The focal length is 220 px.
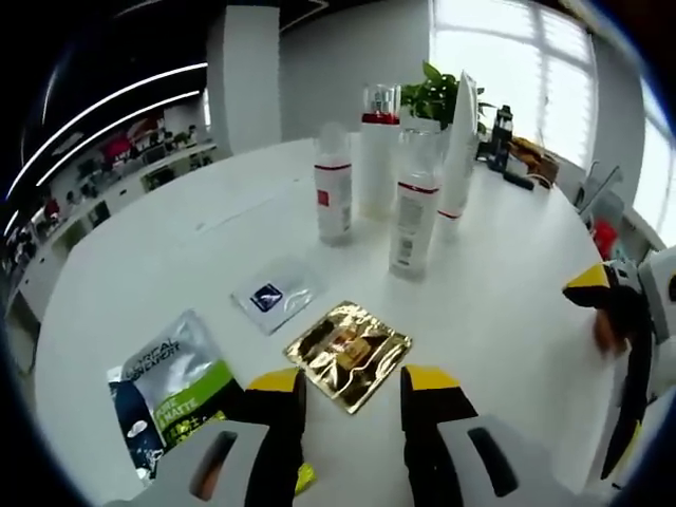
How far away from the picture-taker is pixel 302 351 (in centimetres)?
13.8

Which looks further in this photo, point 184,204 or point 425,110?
point 425,110

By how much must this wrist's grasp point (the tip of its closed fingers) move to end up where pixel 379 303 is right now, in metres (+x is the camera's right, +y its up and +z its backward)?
(0.027, 0.022, -0.047)

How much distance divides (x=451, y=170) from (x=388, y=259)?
11.3 centimetres

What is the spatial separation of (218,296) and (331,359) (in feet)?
0.377

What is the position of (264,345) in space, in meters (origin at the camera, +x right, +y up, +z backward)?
(-0.058, -0.054, -0.140)

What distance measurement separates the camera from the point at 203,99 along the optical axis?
269.4cm

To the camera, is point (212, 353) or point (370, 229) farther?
point (370, 229)

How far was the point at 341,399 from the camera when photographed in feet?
0.373

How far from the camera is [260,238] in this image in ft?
0.792

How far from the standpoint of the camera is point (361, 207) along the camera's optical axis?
28.8cm

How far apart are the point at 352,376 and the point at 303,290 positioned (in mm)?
83

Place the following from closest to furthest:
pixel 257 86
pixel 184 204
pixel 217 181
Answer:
1. pixel 184 204
2. pixel 217 181
3. pixel 257 86

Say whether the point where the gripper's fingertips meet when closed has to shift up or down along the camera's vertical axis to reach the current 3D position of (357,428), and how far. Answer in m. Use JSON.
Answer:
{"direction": "down", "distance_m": 0.038}

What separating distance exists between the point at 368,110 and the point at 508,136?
0.618m

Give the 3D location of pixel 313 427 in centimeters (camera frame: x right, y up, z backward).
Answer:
(-2.0, -8.9, -10.0)

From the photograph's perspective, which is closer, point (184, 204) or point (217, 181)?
point (184, 204)

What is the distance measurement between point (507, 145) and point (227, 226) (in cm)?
79.8

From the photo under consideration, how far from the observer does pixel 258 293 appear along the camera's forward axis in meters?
0.177

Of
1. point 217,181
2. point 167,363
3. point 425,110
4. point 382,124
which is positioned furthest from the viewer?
point 425,110

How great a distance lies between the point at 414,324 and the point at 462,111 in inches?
7.72

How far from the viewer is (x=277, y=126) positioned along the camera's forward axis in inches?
86.11

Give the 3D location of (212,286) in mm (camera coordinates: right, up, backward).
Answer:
(-126, -18, -180)

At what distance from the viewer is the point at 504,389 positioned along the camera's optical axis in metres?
0.108

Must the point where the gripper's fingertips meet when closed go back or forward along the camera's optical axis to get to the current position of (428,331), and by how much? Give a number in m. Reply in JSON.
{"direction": "forward", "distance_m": 0.027}

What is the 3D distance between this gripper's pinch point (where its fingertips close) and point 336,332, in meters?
0.028

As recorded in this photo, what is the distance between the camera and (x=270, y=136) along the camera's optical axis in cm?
220.0
